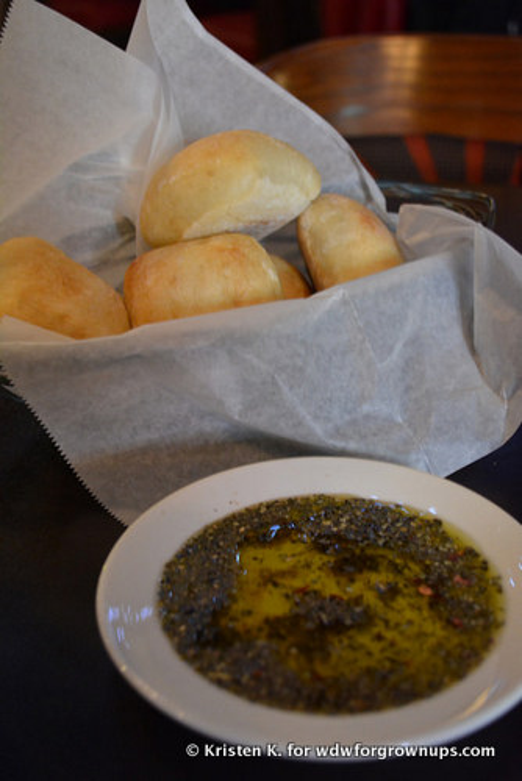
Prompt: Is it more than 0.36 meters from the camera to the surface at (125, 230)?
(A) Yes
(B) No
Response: A

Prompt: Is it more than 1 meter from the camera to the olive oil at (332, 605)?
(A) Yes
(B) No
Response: B

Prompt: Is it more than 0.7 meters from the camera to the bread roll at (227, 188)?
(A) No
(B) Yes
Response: A

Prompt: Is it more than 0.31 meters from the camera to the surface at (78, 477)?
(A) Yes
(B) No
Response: A

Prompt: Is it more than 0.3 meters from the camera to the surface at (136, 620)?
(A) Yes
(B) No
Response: A

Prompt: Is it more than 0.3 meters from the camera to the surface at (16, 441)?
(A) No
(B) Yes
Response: B

